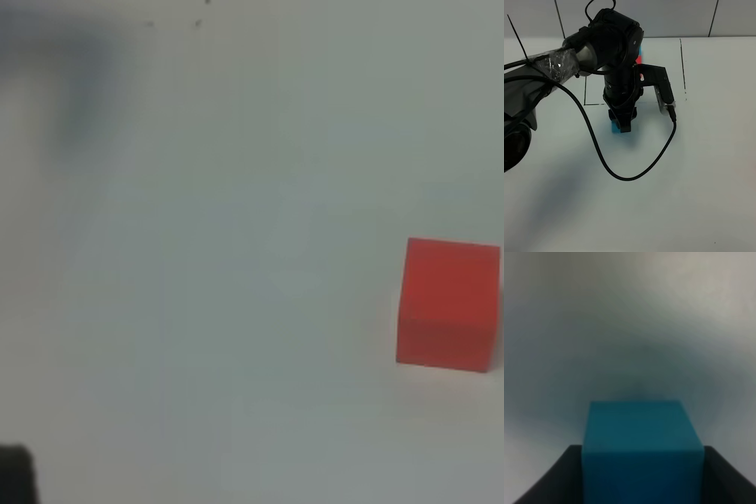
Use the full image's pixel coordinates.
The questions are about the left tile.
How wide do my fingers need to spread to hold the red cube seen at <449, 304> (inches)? about 1.6 in
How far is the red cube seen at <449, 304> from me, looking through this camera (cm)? about 37.3 cm
